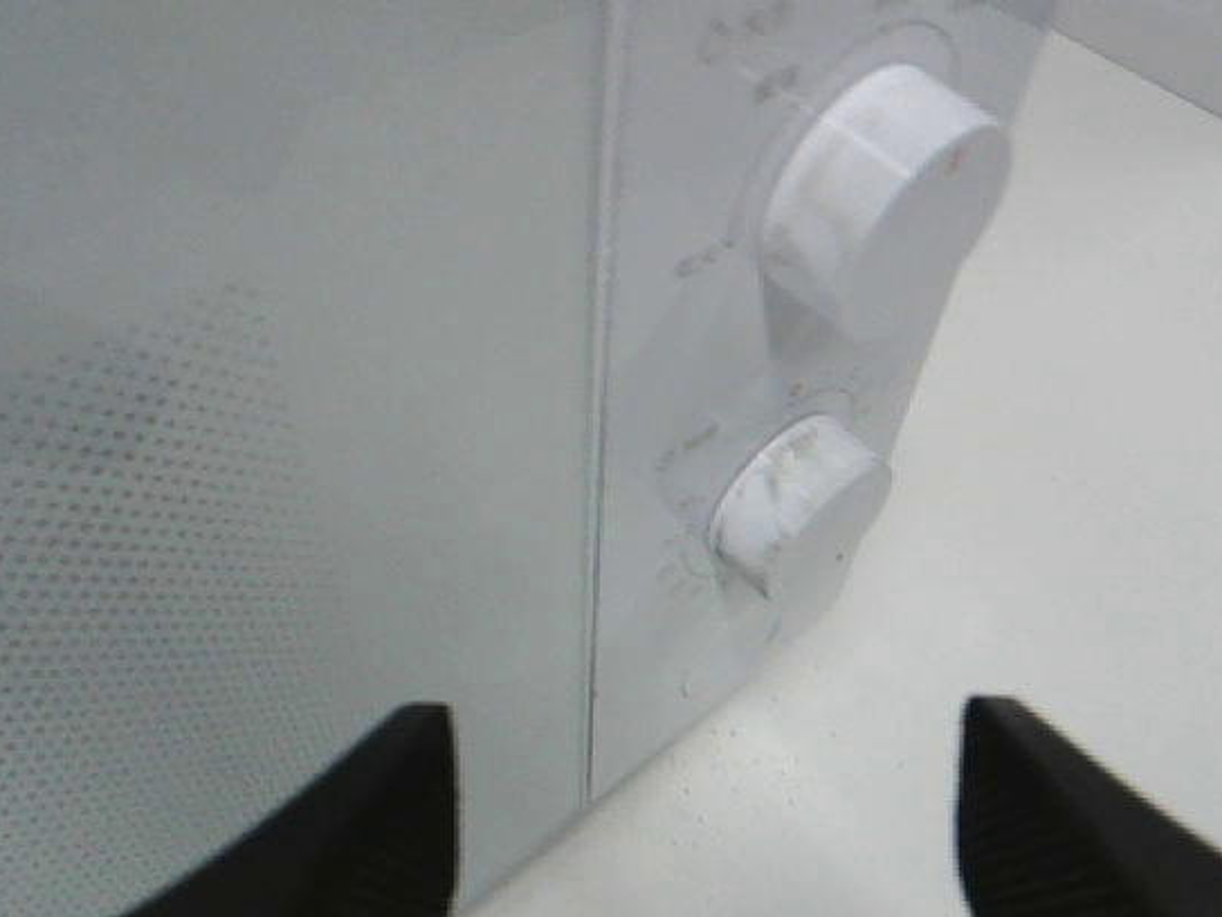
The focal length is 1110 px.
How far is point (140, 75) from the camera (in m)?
0.10
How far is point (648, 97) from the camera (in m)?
0.14
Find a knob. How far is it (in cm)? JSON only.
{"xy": [886, 192], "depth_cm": 16.7}
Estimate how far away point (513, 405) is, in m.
0.16
